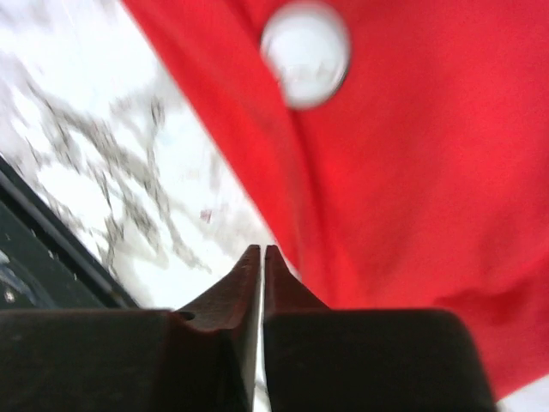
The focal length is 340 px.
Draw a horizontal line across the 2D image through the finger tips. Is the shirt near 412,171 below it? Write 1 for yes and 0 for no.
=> 0
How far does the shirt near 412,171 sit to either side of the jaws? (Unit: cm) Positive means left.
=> -7.5
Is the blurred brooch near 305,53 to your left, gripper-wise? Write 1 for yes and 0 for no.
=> 0
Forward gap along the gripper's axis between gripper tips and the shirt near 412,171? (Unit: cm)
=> 4.2
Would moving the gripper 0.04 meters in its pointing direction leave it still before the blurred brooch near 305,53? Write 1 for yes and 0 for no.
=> 1
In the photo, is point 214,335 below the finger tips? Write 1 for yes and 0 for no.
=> 1
